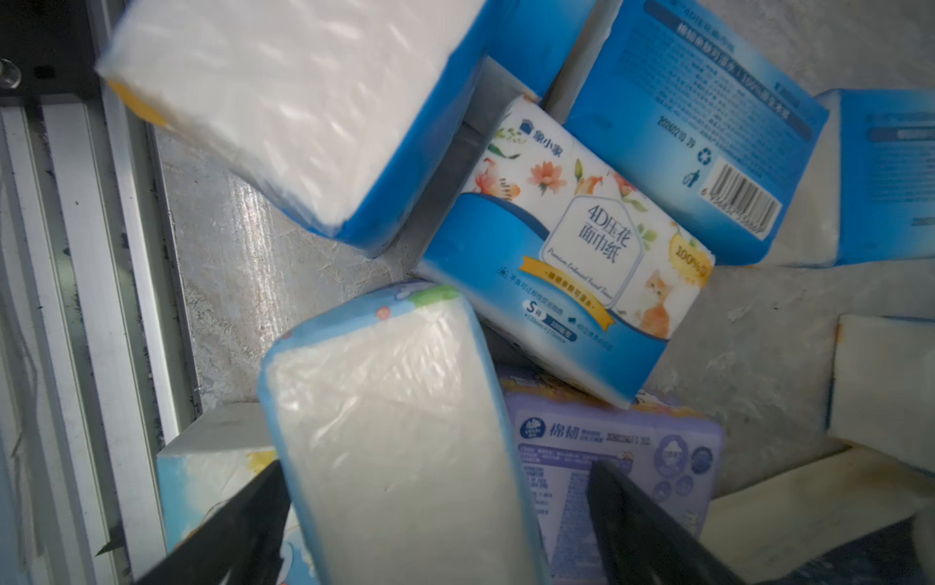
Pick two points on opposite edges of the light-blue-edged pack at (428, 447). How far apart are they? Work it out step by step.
Physical size: about 5.2 cm
Edge pixels: (290, 491), (508, 422)
Size in the image = sqrt((508 - 290)^2 + (491 - 422)^2) = 229 px
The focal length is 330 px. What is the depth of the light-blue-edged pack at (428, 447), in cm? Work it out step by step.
Distance = focal length * physical size / size in the image = 330 * 5.2 / 229 = 7.5 cm
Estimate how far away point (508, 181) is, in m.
0.146
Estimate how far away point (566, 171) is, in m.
0.150
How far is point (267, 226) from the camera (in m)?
0.198
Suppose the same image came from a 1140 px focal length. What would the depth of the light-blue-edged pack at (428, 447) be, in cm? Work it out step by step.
Distance = focal length * physical size / size in the image = 1140 * 5.2 / 229 = 25.9 cm
